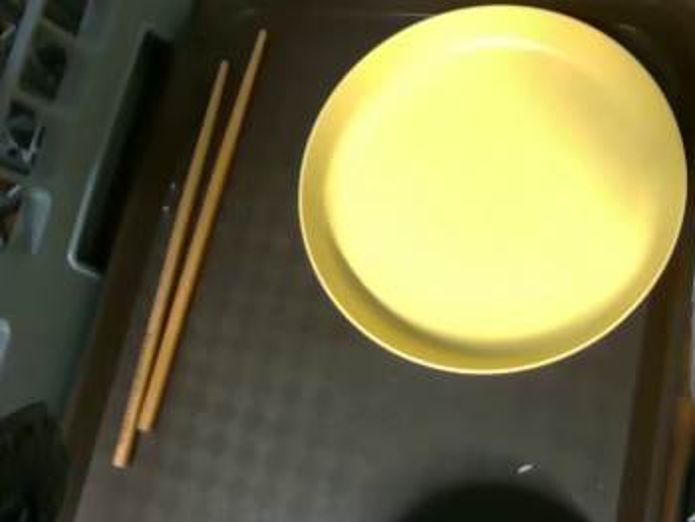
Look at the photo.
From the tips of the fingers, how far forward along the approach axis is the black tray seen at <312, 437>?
7.1 inches.
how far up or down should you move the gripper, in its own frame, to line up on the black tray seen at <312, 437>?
Down: 6.3 inches.
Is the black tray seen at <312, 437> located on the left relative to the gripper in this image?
Yep.
